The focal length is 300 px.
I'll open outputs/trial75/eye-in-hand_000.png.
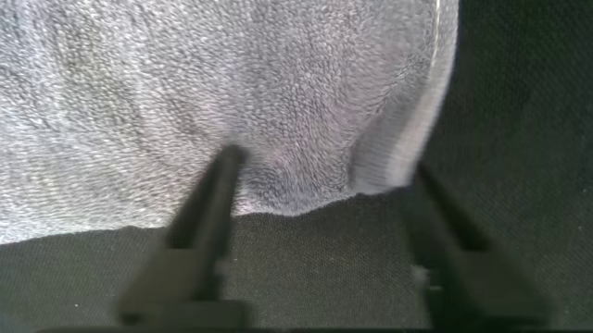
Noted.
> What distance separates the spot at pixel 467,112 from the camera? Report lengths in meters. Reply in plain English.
The image puts the spot at pixel 467,112 at a depth of 0.117m.
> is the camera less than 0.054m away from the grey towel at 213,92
No
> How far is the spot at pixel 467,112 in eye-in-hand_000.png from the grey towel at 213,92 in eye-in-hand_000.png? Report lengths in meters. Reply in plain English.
Measured in 3D, the distance from the spot at pixel 467,112 in eye-in-hand_000.png to the grey towel at 213,92 in eye-in-hand_000.png is 0.099m.
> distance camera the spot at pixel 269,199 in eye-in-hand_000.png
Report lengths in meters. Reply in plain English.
Seen from the camera, the spot at pixel 269,199 in eye-in-hand_000.png lies at a depth of 0.142m.
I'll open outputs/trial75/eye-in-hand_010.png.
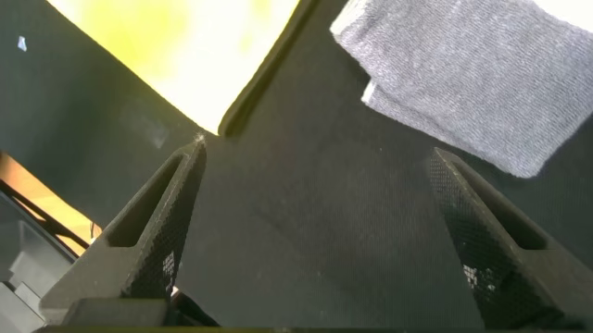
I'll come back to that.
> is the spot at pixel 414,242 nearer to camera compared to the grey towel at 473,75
No
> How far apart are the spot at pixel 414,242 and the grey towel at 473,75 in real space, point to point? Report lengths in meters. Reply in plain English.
The straight-line distance between the spot at pixel 414,242 and the grey towel at 473,75 is 0.147m.
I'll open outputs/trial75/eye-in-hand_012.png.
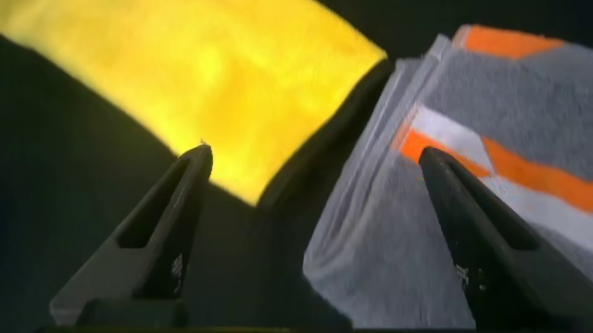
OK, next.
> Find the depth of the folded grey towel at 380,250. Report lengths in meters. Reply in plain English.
The folded grey towel at 380,250 sits 0.140m from the camera.
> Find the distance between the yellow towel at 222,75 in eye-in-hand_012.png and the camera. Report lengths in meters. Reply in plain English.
The z-distance from the camera to the yellow towel at 222,75 in eye-in-hand_012.png is 0.226m.
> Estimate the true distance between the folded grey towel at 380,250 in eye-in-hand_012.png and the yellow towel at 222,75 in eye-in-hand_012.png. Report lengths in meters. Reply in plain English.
Measured point to point, the folded grey towel at 380,250 in eye-in-hand_012.png and the yellow towel at 222,75 in eye-in-hand_012.png are 0.168m apart.
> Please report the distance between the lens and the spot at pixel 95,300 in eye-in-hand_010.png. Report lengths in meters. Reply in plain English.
By my estimate, the spot at pixel 95,300 in eye-in-hand_010.png is 0.064m from the camera.
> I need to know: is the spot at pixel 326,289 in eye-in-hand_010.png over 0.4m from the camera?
No
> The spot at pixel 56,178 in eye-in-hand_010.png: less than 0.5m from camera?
Yes
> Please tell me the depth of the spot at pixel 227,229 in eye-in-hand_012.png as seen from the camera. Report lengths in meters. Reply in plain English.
The spot at pixel 227,229 in eye-in-hand_012.png is at a depth of 0.204m.
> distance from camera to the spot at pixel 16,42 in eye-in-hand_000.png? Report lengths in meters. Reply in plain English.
The z-distance from the camera to the spot at pixel 16,42 in eye-in-hand_000.png is 0.103m.
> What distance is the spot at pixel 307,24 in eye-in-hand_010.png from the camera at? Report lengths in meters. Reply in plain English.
The spot at pixel 307,24 in eye-in-hand_010.png lies at roughly 0.263m from the camera.
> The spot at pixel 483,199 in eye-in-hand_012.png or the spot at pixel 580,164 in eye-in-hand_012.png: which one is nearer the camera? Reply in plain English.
Out of the spot at pixel 483,199 in eye-in-hand_012.png and the spot at pixel 580,164 in eye-in-hand_012.png, closest to the camera is the spot at pixel 483,199 in eye-in-hand_012.png.
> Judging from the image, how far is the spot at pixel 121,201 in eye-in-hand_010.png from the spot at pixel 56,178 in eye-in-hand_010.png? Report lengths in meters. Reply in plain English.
The Euclidean distance from the spot at pixel 121,201 in eye-in-hand_010.png to the spot at pixel 56,178 in eye-in-hand_010.png measures 0.090m.
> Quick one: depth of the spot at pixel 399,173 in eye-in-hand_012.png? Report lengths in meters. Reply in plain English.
The image puts the spot at pixel 399,173 in eye-in-hand_012.png at a depth of 0.158m.
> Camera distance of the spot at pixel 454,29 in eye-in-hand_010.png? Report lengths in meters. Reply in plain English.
The spot at pixel 454,29 in eye-in-hand_010.png has a depth from the camera of 0.201m.
